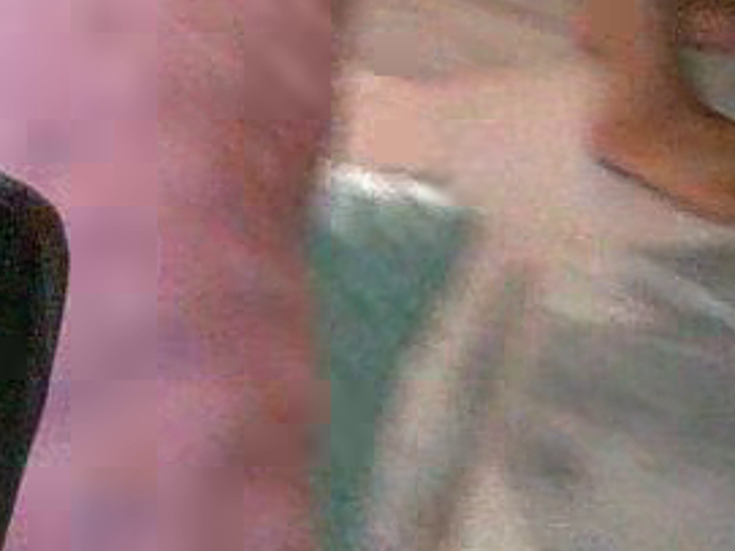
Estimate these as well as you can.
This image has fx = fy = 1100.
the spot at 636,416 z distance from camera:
742 millimetres.
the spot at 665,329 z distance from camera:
798 millimetres.
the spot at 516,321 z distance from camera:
827 millimetres.
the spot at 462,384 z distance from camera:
783 millimetres.
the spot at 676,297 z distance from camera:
824 millimetres.
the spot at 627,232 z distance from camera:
892 millimetres.
